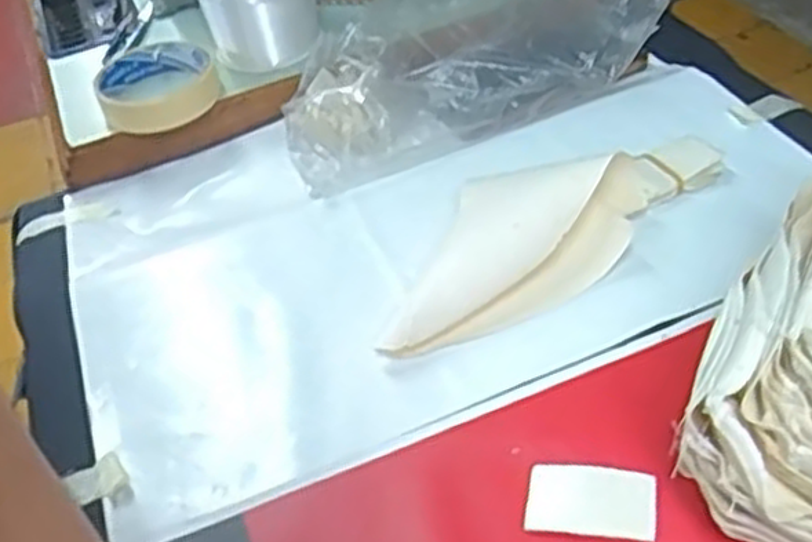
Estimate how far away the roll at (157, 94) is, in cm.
69.5
